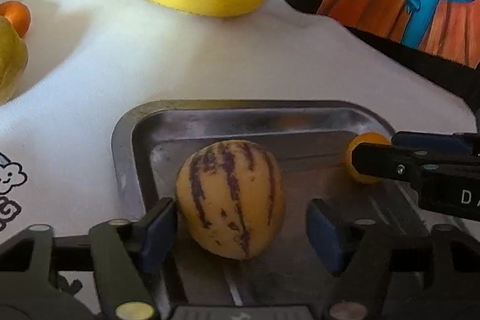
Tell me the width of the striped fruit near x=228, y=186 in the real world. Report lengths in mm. roughly 39 mm
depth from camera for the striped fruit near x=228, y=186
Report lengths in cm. I'd estimate 12.9 cm.
